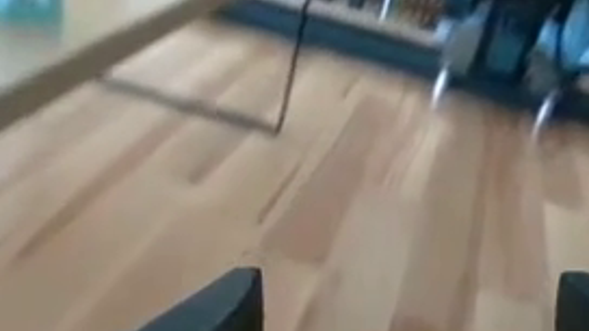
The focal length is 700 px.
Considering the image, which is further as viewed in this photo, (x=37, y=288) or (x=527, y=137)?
(x=527, y=137)

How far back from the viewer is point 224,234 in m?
0.400

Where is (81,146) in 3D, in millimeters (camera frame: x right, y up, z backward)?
(-134, 12, -458)

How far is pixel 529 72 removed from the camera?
27.15 inches

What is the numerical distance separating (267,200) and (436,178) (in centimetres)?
14.3

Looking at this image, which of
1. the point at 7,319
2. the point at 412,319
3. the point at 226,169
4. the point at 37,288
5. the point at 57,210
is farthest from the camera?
the point at 226,169

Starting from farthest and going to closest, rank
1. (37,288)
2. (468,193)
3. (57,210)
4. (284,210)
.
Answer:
(468,193), (284,210), (57,210), (37,288)

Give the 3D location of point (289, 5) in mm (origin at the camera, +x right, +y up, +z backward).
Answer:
(-4, 175, -777)

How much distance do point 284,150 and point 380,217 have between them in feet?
0.321

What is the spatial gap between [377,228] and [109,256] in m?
0.163

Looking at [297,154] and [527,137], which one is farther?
[527,137]

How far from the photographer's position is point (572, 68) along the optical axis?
0.693m

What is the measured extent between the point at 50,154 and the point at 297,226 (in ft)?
0.516

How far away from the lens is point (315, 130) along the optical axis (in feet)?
1.797

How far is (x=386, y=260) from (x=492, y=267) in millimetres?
69

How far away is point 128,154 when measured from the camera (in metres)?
0.461

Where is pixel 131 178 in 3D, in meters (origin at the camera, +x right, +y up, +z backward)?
(-0.098, -0.008, -0.437)

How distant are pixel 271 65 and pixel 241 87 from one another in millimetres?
67

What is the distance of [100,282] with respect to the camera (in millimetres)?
346

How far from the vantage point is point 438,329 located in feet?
1.169

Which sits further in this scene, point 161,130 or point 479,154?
point 479,154

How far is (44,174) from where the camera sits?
0.422 meters

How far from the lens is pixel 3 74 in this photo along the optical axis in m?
0.182
